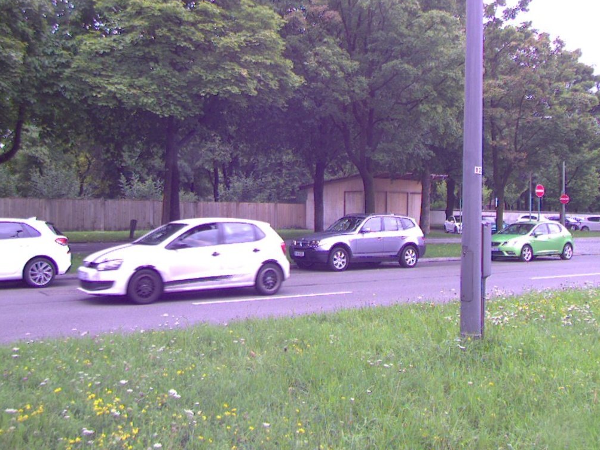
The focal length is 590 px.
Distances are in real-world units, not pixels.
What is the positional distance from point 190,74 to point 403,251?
8204mm

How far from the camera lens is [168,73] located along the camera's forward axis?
596 inches

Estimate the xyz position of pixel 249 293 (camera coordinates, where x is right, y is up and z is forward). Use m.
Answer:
(-0.94, -1.20, 10.77)

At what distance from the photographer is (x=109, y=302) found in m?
9.50

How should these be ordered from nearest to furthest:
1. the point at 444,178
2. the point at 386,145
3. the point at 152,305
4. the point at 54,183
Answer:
the point at 152,305
the point at 386,145
the point at 54,183
the point at 444,178

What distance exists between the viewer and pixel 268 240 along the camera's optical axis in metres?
11.2

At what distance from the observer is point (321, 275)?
14.3 m

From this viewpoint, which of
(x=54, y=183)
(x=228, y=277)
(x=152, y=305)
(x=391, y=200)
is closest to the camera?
(x=152, y=305)

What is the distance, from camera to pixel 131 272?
1022 cm

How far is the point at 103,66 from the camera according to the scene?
15.1 meters

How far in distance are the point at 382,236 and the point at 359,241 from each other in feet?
2.84

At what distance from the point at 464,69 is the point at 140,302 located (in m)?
6.44

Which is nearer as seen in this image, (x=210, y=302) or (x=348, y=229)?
(x=210, y=302)

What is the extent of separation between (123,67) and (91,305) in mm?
8254

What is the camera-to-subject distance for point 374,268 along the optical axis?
16.2 meters

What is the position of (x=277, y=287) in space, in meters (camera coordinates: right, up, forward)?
(-0.45, -1.16, 11.43)

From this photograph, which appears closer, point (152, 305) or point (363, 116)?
point (152, 305)

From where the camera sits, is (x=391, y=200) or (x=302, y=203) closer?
(x=391, y=200)

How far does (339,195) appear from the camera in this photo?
3955cm

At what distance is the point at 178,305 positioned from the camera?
9.15 m

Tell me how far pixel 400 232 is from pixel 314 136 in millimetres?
10180

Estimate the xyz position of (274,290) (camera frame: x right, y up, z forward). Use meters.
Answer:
(-0.51, -1.20, 11.19)

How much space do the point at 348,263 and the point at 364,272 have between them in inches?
102
